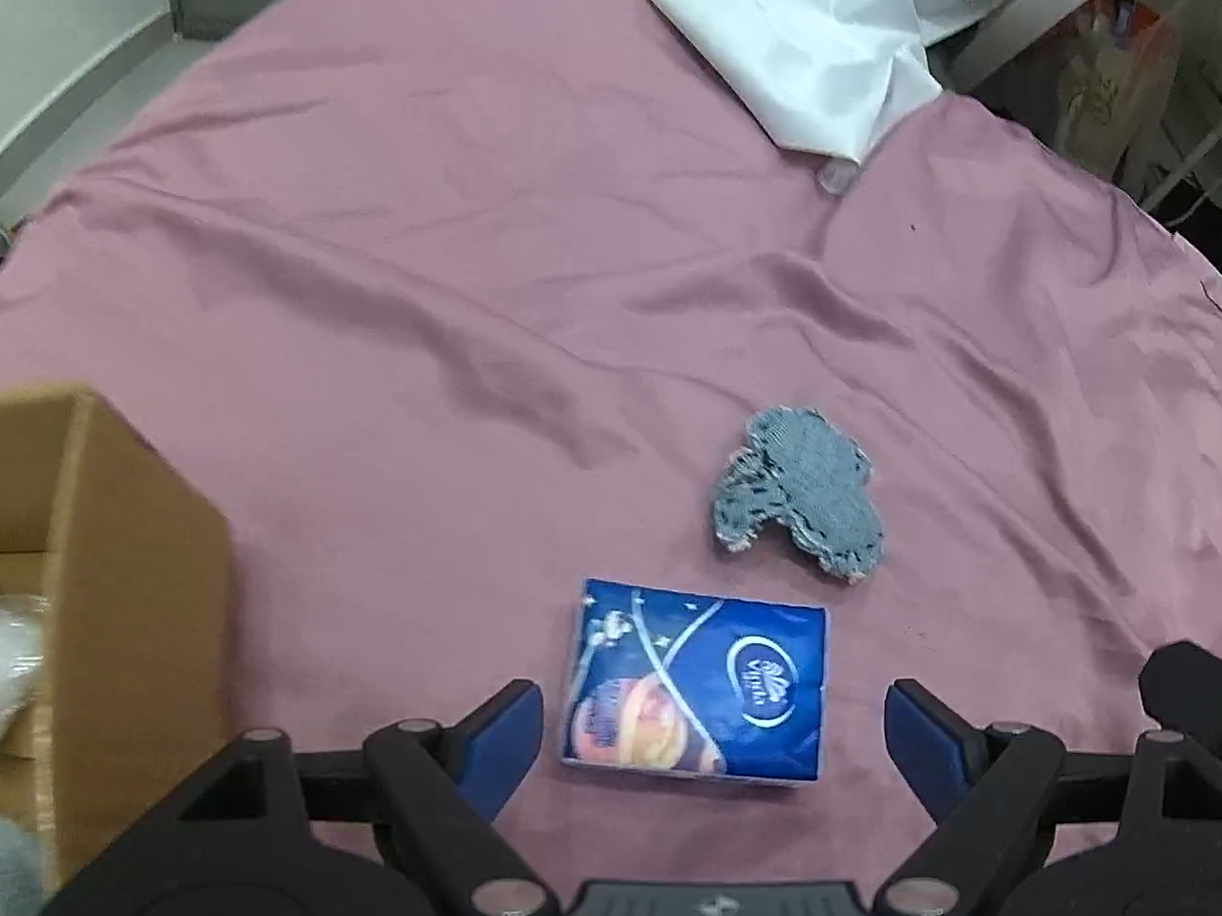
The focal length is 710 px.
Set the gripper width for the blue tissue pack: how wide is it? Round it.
0.07 m
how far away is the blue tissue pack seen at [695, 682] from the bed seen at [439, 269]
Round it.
0.18 m
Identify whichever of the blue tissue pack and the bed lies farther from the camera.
the bed
